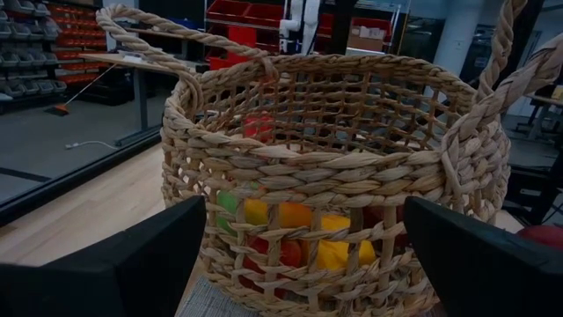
Input: Relative to point (445,170), how far back does point (31,78) sit in cm? Tell me briefly.
Output: 346.0 centimetres.
Input: Q: distance between point (11,155) and point (373,64) in cm? Tell me briefly.
Output: Estimated: 323.6 centimetres.
Input: How far is point (373,64) from me, looking through this camera in cm? Tell me briefly.
Output: I'd say 34.0 centimetres.
Input: Please tell me the depth of point (270,217) as seen from the camera. Use cm. Tell me briefly.
Output: Close to 15.6 centimetres.
Input: Next, the distance between point (270,217) and point (445,170). Use cm. Tell me briefly.
Output: ~9.4 centimetres
Input: how far away is point (48,37) from the camera in this shot
Use cm. Tell me briefly.
Output: The camera is 364.7 centimetres from point (48,37).
Input: What's the distance from my viewpoint to point (11,155) in cm? Tell me briefly.
Output: It's 244.1 centimetres away.
Input: I want to know how far point (185,283) is from the camera. Use cm. Tell me briefly.
Output: Estimated at 9.0 centimetres.
